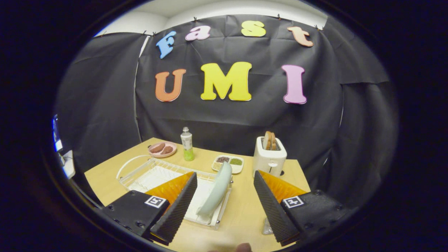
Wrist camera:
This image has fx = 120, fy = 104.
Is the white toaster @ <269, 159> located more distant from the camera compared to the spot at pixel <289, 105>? no
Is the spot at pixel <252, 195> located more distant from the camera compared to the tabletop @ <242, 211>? yes
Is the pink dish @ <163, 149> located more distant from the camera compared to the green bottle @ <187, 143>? yes
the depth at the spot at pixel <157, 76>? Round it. Somewhere near 80 cm.
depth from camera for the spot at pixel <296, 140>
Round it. Roughly 71 cm.
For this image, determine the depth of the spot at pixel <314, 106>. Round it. 62 cm.
